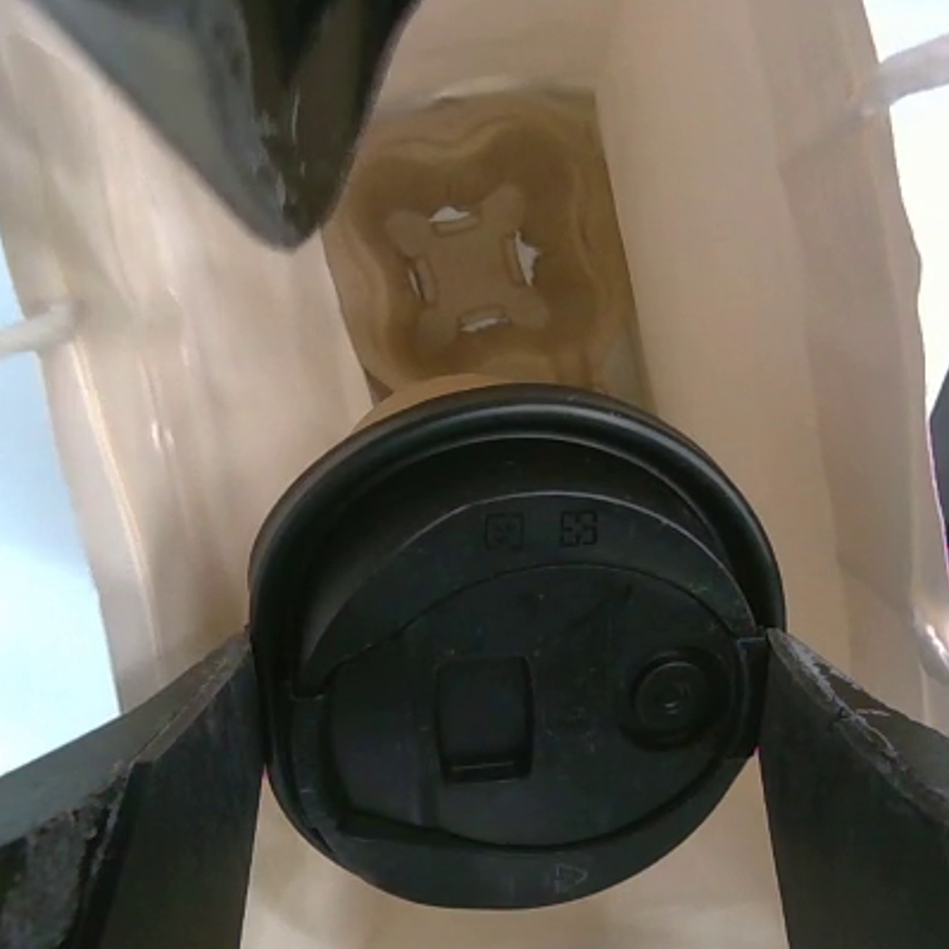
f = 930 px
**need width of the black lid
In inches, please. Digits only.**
2.9

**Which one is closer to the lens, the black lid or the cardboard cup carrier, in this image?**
black lid

